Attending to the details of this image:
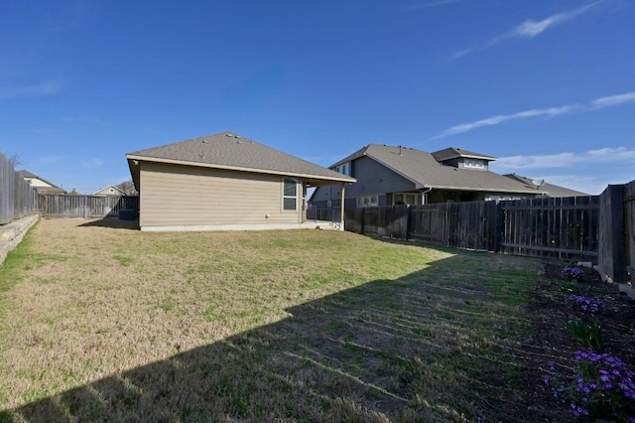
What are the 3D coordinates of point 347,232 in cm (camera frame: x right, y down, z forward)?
(149, 105, 1446)

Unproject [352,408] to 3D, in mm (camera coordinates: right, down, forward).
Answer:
(216, 1207, 1802)

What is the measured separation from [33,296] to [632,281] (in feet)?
24.9

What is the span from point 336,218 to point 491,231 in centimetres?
1036

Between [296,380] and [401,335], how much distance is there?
50.9 inches

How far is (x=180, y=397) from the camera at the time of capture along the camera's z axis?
6.19ft

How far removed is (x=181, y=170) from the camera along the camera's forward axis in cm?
1199

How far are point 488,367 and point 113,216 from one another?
2665 centimetres

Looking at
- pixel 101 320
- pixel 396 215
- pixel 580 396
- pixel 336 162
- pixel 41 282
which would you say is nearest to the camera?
pixel 580 396

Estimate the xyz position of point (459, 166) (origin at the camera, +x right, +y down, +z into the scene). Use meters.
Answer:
(11.25, -3.57, 23.23)

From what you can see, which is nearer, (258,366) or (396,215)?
(258,366)

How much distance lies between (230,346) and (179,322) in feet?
2.87

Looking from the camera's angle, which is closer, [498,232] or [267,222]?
[498,232]

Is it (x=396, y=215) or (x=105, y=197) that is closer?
(x=396, y=215)

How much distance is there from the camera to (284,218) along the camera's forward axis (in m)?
14.5

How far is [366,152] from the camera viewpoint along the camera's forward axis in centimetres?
2227

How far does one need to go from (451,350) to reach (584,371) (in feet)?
3.05

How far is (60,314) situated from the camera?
325 cm

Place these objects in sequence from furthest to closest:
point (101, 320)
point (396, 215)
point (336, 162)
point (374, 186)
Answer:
1. point (336, 162)
2. point (374, 186)
3. point (396, 215)
4. point (101, 320)

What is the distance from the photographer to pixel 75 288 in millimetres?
4203

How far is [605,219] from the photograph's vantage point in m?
4.85

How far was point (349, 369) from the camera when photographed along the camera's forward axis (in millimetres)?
2287

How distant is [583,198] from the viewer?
723 cm
